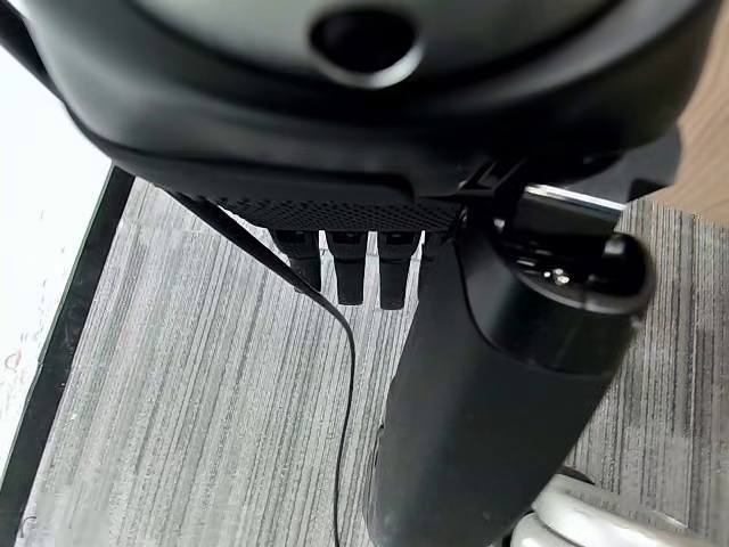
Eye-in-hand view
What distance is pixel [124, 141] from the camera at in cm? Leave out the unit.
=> 5.4
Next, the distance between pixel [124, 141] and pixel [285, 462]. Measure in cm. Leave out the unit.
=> 44.3
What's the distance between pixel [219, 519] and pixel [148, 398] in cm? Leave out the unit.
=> 17.8
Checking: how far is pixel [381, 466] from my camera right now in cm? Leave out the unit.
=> 9.1
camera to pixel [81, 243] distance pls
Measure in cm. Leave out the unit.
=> 51.1
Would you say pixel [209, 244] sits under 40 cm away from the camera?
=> No.
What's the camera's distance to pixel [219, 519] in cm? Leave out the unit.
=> 41.2
